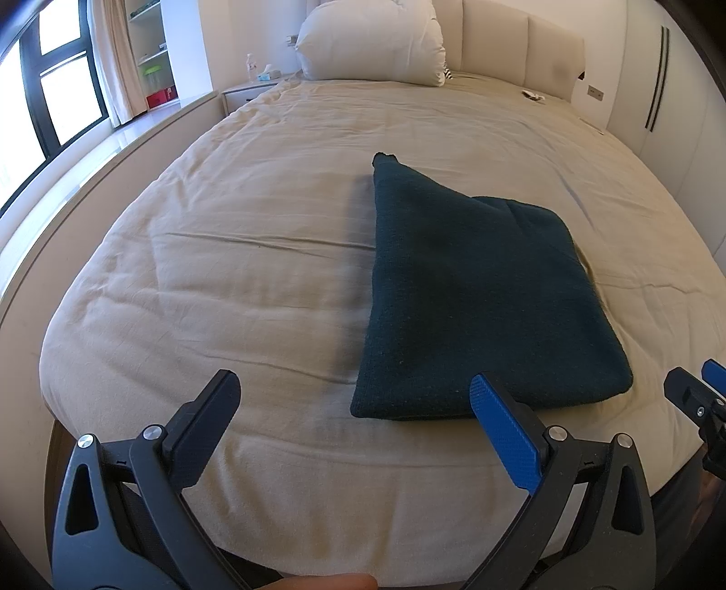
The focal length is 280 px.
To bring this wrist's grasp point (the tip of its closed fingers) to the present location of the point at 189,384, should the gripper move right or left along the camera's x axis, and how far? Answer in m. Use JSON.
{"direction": "left", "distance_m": 0.115}

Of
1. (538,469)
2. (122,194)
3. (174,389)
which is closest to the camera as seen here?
(538,469)

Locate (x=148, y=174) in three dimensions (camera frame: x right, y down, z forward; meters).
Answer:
(-0.997, -0.570, 0.996)

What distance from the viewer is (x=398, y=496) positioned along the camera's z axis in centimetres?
12.4

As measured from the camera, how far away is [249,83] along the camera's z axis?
1.433m

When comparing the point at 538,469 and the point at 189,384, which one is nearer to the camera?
the point at 538,469

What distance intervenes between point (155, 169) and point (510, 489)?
1.604 meters

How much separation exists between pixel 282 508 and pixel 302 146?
1.467ft

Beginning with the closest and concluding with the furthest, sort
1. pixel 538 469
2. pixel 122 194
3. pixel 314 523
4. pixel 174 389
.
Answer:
pixel 538 469 → pixel 314 523 → pixel 174 389 → pixel 122 194

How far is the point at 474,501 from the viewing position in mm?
118

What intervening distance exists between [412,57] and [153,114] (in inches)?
66.16

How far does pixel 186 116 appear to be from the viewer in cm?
113.8

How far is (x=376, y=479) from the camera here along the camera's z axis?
13.0cm

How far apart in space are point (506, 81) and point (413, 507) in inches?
85.22

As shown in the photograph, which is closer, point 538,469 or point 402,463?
point 538,469

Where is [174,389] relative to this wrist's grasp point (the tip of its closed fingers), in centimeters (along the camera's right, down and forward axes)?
(-12.9, 3.4, 3.2)

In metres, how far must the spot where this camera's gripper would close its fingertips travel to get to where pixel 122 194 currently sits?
1.316

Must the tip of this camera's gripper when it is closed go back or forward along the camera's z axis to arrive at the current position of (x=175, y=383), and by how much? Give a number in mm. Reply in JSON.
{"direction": "forward", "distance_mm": 34}

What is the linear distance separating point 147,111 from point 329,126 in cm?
213.3

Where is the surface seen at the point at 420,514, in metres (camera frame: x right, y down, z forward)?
(0.036, 0.122, 0.116)

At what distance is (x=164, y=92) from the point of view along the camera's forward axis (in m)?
1.350

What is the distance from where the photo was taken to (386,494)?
125 mm

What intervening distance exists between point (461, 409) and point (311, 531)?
0.111 meters

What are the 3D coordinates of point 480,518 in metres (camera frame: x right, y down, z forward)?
(0.072, 0.129, 0.110)

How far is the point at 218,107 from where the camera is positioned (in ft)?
4.570

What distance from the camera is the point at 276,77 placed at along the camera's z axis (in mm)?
1402

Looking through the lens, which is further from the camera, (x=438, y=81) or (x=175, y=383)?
(x=438, y=81)
